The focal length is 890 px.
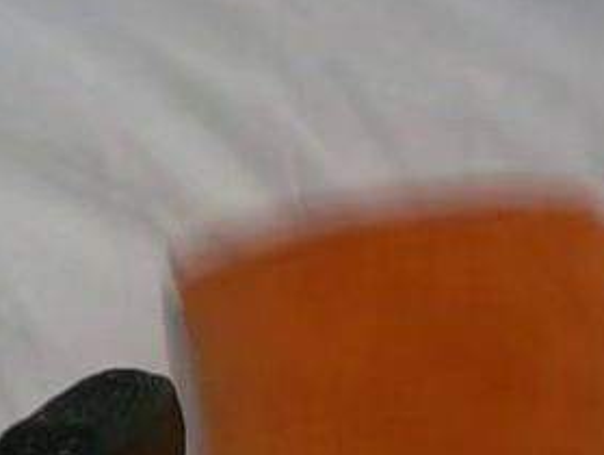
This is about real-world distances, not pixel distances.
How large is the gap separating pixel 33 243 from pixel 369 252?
0.194 meters

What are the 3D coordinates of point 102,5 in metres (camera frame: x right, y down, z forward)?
(-0.137, -0.153, 0.643)

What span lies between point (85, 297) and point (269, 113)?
190mm

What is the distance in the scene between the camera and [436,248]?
0.362 m

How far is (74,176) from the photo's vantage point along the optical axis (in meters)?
0.509

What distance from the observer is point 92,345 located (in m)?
0.419

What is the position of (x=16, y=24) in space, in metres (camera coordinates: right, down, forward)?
(-0.188, -0.132, 0.613)

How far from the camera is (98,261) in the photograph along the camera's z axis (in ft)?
1.514

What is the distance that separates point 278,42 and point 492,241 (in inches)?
12.49

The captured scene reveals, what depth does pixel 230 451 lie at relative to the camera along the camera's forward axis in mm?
310

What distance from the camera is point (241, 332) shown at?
35.4 cm

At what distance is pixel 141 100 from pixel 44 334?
0.643 feet

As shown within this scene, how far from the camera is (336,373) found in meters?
0.312

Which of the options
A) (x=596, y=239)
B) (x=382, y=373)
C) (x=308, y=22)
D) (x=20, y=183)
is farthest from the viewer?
(x=308, y=22)

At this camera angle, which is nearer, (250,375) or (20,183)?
(250,375)

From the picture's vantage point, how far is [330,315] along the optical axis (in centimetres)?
33.9

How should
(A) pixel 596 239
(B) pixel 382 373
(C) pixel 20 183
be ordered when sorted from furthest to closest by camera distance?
(C) pixel 20 183, (A) pixel 596 239, (B) pixel 382 373

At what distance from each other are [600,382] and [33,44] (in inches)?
17.62

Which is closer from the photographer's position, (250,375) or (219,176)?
(250,375)

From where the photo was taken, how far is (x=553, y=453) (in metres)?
0.261

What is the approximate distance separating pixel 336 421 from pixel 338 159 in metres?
0.273

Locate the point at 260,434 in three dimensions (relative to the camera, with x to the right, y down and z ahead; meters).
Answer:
(-0.014, 0.073, 0.306)
